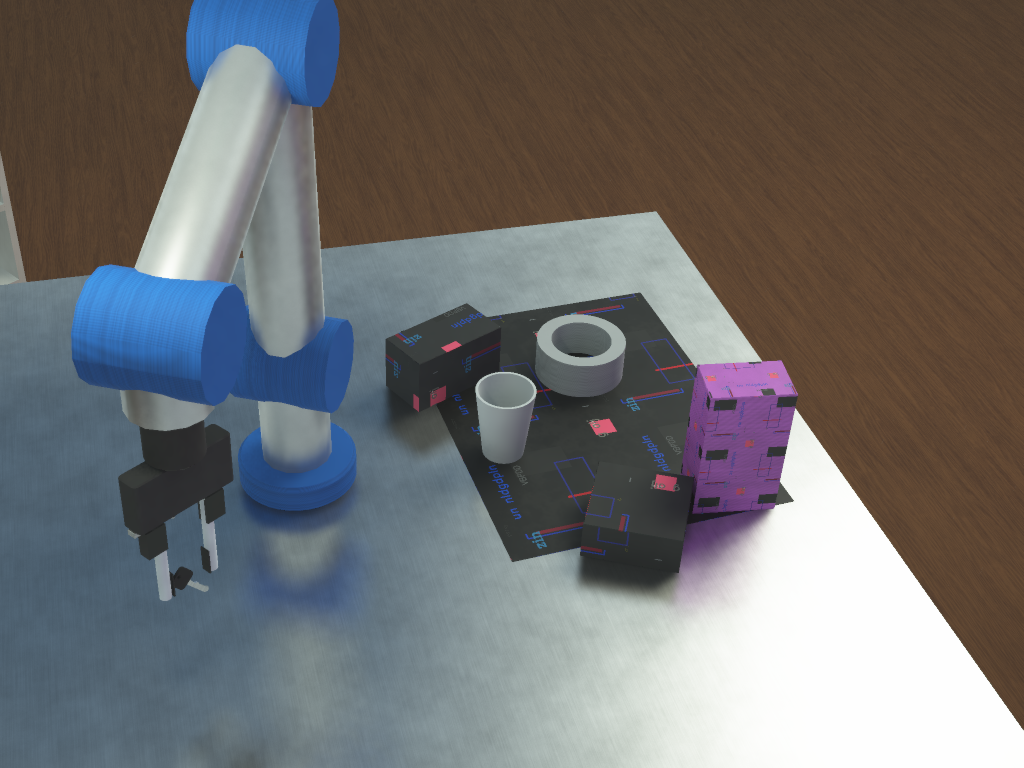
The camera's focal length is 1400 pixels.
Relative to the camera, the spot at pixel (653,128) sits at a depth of 3.9 meters.
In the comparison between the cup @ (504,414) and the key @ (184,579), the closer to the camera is the key.
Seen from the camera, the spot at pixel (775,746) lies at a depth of 1.3 meters.
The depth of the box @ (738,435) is 1.5 meters.
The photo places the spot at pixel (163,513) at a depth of 1.2 meters.
